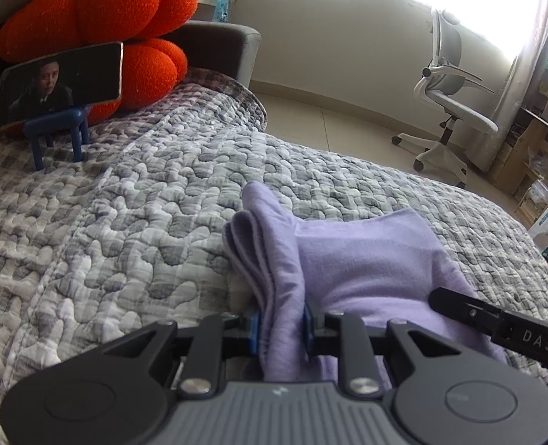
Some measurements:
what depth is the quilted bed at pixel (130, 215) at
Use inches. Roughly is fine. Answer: 8 in
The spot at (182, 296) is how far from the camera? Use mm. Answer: 155 mm
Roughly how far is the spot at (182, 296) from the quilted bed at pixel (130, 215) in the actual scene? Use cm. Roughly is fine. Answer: 8 cm
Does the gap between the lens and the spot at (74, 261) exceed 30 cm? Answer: No
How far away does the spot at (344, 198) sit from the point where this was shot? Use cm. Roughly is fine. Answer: 28 cm
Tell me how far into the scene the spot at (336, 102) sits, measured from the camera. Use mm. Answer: 1945 mm
